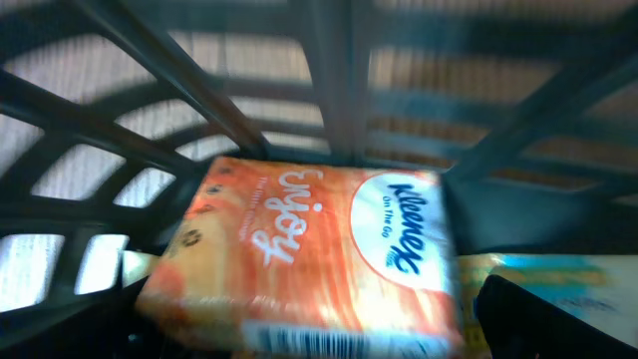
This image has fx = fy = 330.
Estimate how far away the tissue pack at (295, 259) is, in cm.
8.0
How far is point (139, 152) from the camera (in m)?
0.09
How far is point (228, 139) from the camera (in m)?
0.09
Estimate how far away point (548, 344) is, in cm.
6.7
